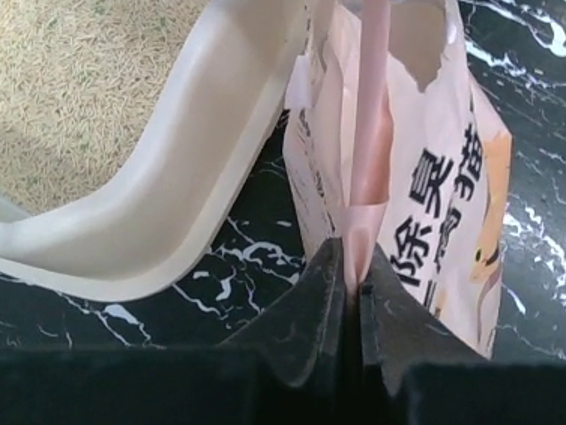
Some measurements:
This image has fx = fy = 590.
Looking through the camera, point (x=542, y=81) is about 15.3 inches away.
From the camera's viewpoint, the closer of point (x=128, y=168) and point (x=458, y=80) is point (x=458, y=80).
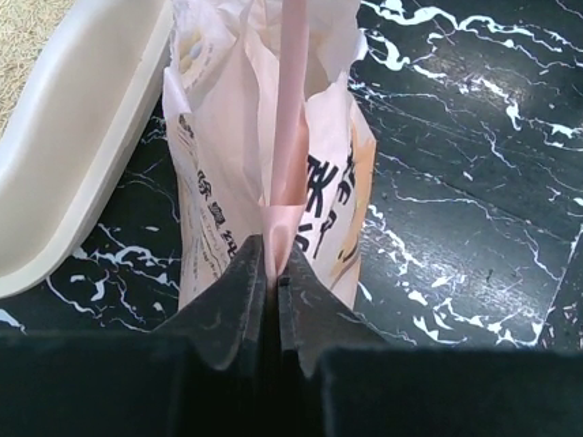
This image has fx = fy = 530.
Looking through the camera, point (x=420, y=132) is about 16.2 inches away.
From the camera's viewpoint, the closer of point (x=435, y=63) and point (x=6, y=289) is point (x=6, y=289).
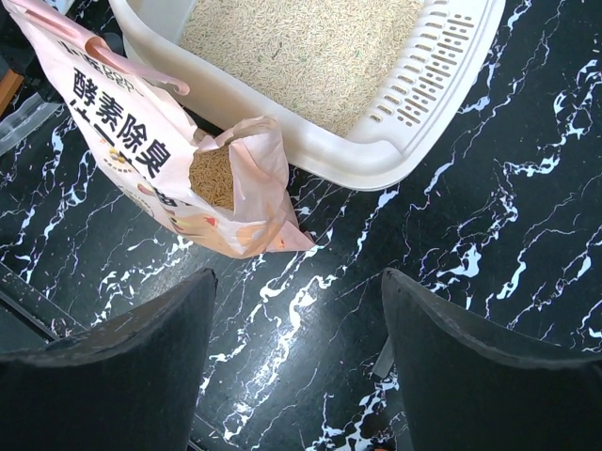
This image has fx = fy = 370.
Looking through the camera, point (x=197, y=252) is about 18.3 inches away.
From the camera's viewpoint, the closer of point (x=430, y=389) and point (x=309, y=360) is point (x=430, y=389).
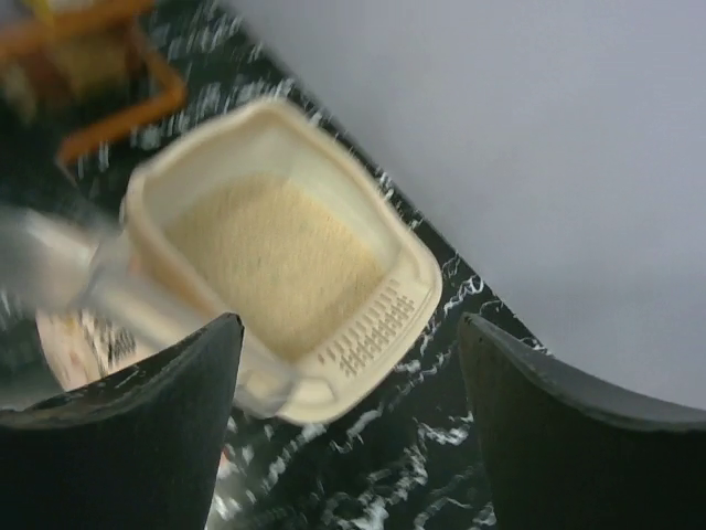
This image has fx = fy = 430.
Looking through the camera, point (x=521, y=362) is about 3.9 inches away.
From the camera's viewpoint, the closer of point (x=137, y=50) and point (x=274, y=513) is point (x=274, y=513).
